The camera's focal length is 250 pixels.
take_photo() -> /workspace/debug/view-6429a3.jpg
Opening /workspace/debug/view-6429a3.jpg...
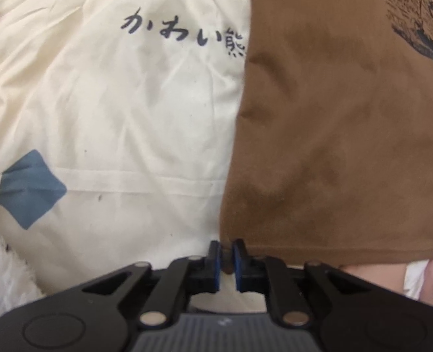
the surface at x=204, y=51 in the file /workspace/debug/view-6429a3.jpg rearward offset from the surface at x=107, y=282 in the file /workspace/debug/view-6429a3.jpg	7cm.
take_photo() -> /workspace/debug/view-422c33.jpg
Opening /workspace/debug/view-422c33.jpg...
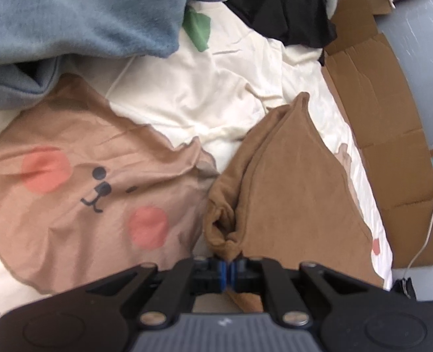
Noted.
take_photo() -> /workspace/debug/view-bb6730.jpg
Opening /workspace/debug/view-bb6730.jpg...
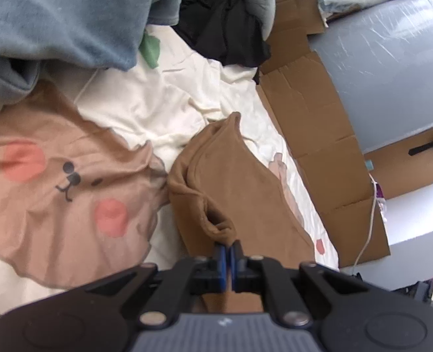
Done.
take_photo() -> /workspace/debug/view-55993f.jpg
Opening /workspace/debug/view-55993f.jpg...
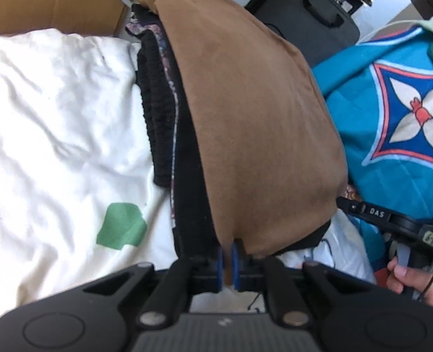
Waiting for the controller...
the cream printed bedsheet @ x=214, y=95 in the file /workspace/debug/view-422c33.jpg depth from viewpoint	24cm.
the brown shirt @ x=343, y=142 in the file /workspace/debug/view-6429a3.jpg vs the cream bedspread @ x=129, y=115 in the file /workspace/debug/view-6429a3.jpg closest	The cream bedspread.
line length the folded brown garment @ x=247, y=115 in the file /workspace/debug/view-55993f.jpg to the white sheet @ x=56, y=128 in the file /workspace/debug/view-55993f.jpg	16cm.
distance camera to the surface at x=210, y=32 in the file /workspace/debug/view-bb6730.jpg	37cm.
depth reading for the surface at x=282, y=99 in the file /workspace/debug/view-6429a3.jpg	16cm.
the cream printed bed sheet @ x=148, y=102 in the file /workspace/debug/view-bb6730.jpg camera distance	26cm.
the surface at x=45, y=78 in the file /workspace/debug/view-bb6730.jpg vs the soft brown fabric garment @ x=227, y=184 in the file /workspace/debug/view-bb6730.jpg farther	The soft brown fabric garment @ x=227, y=184 in the file /workspace/debug/view-bb6730.jpg.
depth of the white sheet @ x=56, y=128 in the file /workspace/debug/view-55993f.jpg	18cm.
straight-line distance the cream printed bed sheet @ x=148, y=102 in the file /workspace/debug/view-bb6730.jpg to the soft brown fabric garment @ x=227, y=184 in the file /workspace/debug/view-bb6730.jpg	15cm.
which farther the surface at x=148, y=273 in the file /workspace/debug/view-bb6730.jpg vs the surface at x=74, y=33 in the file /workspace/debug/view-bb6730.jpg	The surface at x=74, y=33 in the file /workspace/debug/view-bb6730.jpg.
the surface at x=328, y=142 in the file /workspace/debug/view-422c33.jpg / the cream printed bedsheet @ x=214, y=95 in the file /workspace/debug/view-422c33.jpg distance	28cm.
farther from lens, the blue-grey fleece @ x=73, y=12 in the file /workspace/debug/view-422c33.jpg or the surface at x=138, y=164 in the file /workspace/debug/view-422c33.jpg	The surface at x=138, y=164 in the file /workspace/debug/view-422c33.jpg.
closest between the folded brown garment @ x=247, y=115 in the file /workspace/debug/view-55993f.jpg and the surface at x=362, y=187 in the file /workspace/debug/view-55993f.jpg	The folded brown garment @ x=247, y=115 in the file /workspace/debug/view-55993f.jpg.
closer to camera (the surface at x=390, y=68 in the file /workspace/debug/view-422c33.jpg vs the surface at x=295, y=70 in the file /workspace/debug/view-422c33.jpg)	The surface at x=295, y=70 in the file /workspace/debug/view-422c33.jpg.
